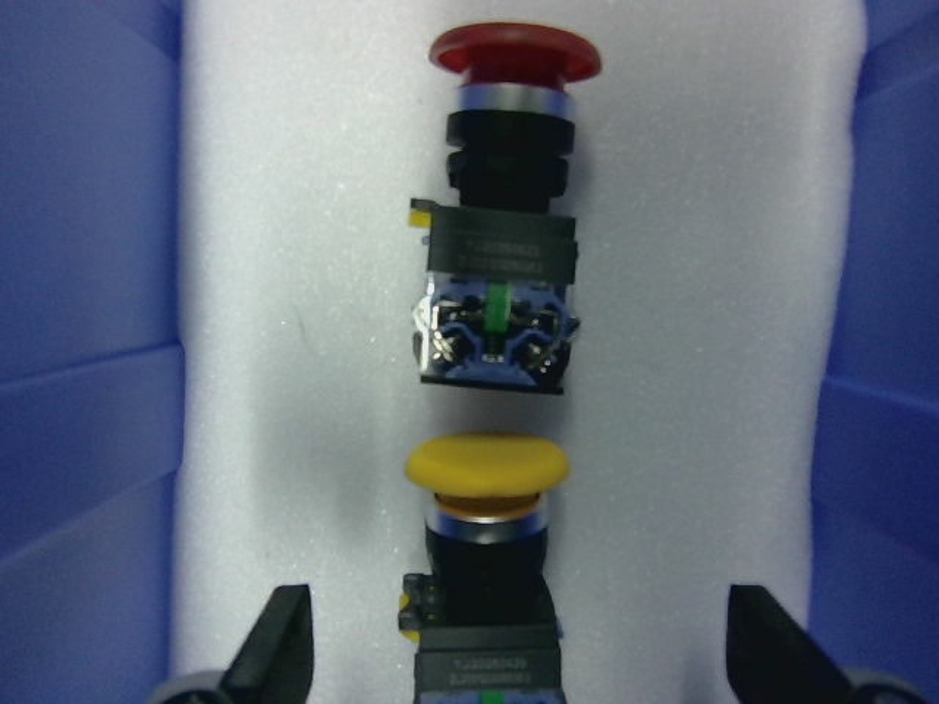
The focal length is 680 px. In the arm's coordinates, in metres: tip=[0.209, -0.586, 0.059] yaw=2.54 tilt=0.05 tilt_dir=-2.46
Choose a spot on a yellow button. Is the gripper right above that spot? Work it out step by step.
Yellow button: pixel (471, 465)
Where the gripper would land: (526, 598)
Gap right in the picture ~ -0.013 m
Gap up in the picture ~ 0.033 m
Picture right, in the arm's axes = (cos(yaw), sin(yaw)) = (cos(2.54), sin(2.54)) = (-0.824, 0.566)
Picture up, in the arm's axes = (-sin(yaw), cos(yaw)) = (-0.566, -0.824)
Move = gap right * picture right + gap up * picture up = -0.013 * (-0.824, 0.566) + 0.033 * (-0.566, -0.824) = (-0.008, -0.035) m
New position = tip + move = (0.209, -0.586) + (-0.008, -0.035) = (0.201, -0.621) m
Length of the move = sqrt((-0.008)**2 + (-0.035)**2) = 0.036 m
Lined up (within 0.02 m)? 0.036 >= 0.02, so no
